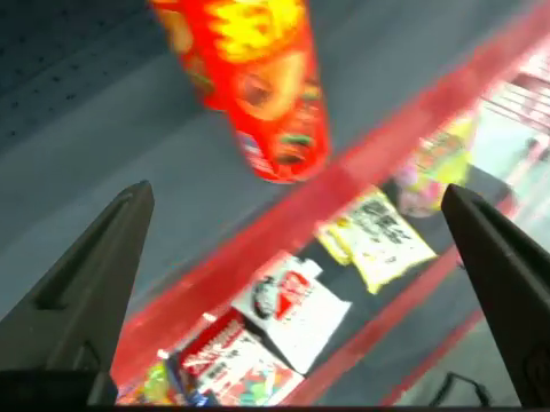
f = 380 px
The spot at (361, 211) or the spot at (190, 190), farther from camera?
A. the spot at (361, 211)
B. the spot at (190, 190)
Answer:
A. the spot at (361, 211)
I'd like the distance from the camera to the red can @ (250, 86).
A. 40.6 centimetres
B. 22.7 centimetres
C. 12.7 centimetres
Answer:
B. 22.7 centimetres
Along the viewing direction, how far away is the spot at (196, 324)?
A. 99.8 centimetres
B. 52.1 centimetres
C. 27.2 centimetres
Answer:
C. 27.2 centimetres
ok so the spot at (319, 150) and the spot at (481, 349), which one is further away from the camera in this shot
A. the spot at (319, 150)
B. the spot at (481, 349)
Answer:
B. the spot at (481, 349)
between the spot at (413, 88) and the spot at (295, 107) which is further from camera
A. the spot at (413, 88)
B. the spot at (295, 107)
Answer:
A. the spot at (413, 88)
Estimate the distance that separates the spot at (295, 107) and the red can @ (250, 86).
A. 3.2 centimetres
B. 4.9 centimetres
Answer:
A. 3.2 centimetres
